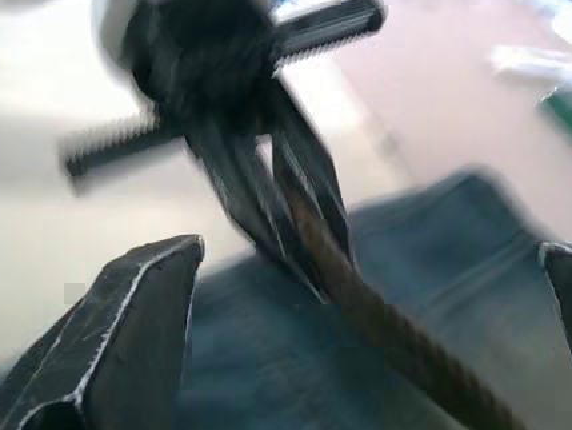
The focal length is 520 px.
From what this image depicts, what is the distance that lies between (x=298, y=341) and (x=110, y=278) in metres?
0.18

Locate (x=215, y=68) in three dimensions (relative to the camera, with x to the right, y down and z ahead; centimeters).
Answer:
(-2.3, -4.8, 17.1)

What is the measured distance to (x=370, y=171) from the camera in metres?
0.36

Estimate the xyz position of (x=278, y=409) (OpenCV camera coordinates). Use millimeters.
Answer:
(-3, 80, 218)

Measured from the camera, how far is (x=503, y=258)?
0.32m

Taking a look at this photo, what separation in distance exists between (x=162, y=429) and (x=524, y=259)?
0.980 ft

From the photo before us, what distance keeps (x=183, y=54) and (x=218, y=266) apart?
5.15 inches

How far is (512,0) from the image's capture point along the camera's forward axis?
68.1 centimetres

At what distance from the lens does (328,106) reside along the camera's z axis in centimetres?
40.1

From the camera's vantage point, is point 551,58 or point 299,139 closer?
point 299,139

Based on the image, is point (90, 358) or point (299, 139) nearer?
point (90, 358)

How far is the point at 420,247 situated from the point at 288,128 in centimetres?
15.3

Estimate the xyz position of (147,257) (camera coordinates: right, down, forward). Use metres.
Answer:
(-0.022, 0.007, 0.086)

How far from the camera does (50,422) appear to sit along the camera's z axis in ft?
0.20

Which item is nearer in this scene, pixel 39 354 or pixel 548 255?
pixel 39 354

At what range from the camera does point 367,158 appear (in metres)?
0.37

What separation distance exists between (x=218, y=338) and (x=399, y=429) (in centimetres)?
8.9

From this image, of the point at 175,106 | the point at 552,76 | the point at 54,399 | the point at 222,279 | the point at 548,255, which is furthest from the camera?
the point at 552,76

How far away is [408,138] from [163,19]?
0.26 metres

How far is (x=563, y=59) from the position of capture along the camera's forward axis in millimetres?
554

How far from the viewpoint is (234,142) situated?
188mm

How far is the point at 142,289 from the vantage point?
0.249 feet

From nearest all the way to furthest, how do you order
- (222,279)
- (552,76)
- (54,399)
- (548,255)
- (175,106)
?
1. (54,399)
2. (548,255)
3. (175,106)
4. (222,279)
5. (552,76)
